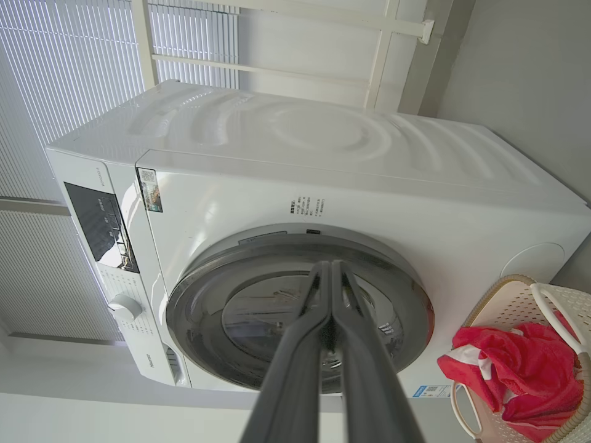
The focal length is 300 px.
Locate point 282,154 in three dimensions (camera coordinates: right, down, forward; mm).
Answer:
(-21, -110, 511)

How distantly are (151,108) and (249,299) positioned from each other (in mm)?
427

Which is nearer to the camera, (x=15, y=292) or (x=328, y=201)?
(x=328, y=201)

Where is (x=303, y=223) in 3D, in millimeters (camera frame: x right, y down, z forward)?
(12, 3, 466)

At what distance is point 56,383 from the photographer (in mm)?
1736

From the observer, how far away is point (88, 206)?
49.2 centimetres

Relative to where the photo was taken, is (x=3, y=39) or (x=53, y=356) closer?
(x=3, y=39)

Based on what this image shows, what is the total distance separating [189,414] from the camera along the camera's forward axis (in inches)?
59.41

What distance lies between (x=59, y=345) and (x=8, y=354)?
0.964ft

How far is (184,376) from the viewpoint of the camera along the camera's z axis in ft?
2.365

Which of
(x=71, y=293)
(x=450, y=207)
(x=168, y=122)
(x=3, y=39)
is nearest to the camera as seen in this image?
(x=450, y=207)

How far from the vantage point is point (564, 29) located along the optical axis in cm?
57.4

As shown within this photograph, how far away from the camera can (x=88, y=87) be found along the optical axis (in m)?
1.350

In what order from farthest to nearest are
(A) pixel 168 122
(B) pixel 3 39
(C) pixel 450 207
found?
(B) pixel 3 39 → (A) pixel 168 122 → (C) pixel 450 207

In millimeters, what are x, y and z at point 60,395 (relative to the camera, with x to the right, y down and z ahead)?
(-1327, 983, 1677)

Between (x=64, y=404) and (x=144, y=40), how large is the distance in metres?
1.869

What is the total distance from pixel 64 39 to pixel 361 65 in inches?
45.89

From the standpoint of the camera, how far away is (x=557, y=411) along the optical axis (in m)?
0.408

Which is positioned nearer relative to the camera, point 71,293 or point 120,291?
point 120,291

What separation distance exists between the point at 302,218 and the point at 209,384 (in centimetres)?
51.9

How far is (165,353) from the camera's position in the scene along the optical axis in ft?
2.229

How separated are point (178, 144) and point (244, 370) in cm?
46.9

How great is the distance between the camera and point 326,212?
0.454 m
